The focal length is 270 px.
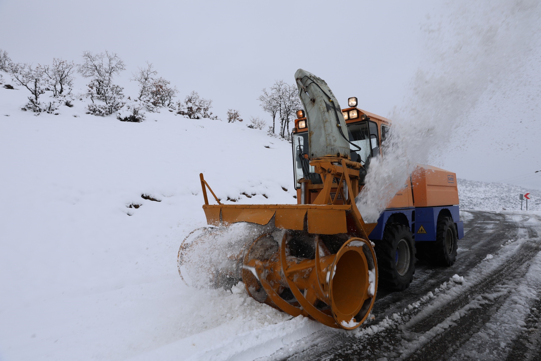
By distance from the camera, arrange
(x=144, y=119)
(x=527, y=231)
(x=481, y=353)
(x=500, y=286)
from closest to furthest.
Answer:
(x=481, y=353), (x=500, y=286), (x=527, y=231), (x=144, y=119)

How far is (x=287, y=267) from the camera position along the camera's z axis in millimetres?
2846

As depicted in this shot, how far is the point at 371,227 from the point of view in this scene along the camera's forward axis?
3.17m

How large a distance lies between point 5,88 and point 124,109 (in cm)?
892

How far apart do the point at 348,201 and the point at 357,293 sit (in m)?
1.05

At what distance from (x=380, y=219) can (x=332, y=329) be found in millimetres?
1488

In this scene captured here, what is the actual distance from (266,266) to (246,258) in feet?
1.15

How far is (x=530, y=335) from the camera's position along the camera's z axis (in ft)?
8.60

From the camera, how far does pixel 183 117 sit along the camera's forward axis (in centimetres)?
1955

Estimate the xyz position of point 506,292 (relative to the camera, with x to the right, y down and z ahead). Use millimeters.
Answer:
(3213, 1521, 3662)

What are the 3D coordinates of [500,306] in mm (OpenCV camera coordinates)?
(2780, 1521, 3250)

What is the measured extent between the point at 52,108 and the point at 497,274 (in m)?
16.7

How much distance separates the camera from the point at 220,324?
109 inches

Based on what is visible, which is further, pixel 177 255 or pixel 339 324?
pixel 177 255

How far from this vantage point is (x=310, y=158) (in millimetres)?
3354

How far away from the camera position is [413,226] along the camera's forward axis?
4.77 meters

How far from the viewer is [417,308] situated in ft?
10.6

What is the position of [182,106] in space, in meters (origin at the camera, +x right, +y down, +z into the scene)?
(-8.48, -7.14, 25.97)

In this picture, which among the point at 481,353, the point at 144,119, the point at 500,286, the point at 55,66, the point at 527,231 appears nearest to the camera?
the point at 481,353

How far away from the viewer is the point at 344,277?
286 cm

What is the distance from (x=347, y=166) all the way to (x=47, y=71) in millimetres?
24176

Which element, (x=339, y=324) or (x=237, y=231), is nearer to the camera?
(x=339, y=324)

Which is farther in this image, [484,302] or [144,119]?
[144,119]
